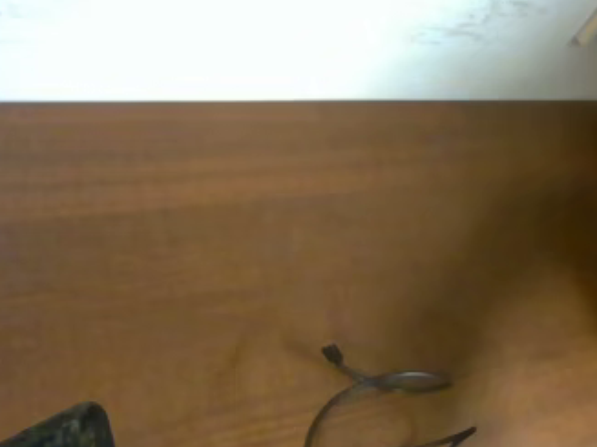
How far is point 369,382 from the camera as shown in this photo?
2.046 feet

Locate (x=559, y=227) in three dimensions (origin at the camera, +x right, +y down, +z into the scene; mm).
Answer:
(385, 5, 826)

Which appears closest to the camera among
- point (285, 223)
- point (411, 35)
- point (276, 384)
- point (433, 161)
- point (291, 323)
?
point (276, 384)

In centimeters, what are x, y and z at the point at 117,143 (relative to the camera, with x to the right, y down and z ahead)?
(-19.5, -8.9, 70.7)

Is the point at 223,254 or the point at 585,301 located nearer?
the point at 223,254

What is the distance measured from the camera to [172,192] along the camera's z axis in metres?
0.69

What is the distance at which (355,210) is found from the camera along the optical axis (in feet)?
2.44

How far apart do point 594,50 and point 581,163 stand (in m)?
0.18

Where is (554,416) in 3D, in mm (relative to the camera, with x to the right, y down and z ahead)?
(301, 230, 657)

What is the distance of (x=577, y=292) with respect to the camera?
0.77 meters

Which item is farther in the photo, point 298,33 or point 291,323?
point 298,33

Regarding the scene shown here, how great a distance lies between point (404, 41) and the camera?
0.77 meters

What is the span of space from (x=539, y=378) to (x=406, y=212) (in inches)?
10.52

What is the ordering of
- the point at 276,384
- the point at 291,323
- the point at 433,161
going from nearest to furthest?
the point at 276,384
the point at 291,323
the point at 433,161

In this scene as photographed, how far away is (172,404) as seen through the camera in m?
0.57

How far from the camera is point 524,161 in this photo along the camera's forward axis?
2.898 ft

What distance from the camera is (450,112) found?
2.937 ft

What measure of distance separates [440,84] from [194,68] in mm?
362

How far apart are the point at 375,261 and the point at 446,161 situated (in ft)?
0.72

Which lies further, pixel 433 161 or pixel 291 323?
pixel 433 161

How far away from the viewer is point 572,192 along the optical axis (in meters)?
0.88

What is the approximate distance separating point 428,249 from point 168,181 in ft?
1.04

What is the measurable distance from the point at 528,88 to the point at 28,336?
2.585 ft
